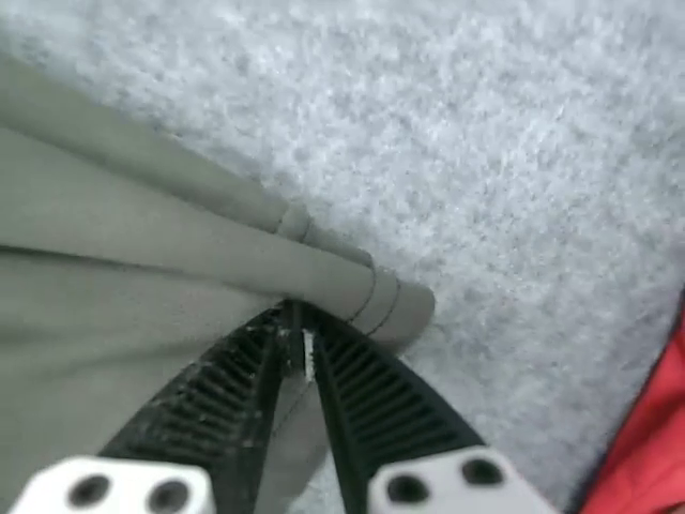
- Can you tell how far the red cloth @ column 654, row 427 is from the camera, in cm? No need to be exact. Tell me briefly.
- 13 cm from the camera.
- Based on this photo, what's the distance between the spot at pixel column 365, row 327 and the red cloth @ column 654, row 427, in cm? No need to be exact. Tell me briefly.
- 8 cm
- whats closer to the camera the spot at pixel column 82, row 51 or the spot at pixel column 543, row 348
Tell me briefly.
- The spot at pixel column 82, row 51, by the look of it.
